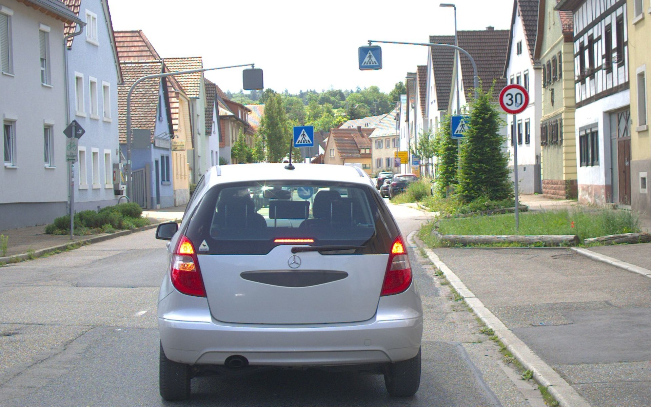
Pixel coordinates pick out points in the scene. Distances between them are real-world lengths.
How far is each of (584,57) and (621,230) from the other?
25.4 meters

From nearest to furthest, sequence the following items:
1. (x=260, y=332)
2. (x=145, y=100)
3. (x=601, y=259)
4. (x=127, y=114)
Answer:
(x=260, y=332)
(x=601, y=259)
(x=127, y=114)
(x=145, y=100)

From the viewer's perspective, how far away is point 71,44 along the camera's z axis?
37204 millimetres

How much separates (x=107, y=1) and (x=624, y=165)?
1968cm

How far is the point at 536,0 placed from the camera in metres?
59.2

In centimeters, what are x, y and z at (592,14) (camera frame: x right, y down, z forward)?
(924, -630, 3984)

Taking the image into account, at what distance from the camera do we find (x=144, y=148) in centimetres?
5252

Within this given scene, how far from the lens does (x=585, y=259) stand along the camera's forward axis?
744 inches

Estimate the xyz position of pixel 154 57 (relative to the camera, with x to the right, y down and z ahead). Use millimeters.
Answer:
(-8974, -7488, 61824)

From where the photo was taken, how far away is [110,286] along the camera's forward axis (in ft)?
52.7

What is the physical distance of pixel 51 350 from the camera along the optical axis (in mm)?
10071

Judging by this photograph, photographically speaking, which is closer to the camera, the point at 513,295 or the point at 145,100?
the point at 513,295

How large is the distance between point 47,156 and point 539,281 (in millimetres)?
21992

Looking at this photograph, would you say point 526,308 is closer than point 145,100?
Yes

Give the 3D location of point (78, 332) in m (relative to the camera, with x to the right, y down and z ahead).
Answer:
(-2.36, 1.27, 11.22)

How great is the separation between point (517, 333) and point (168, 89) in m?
44.3

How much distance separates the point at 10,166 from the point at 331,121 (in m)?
13.2

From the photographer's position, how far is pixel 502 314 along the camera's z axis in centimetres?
1236

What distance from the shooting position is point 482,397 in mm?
8039

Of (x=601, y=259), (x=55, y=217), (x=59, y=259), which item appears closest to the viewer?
(x=601, y=259)

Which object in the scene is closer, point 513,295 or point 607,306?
point 607,306

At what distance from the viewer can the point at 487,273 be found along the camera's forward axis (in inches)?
677

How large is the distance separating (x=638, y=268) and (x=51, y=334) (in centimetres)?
858
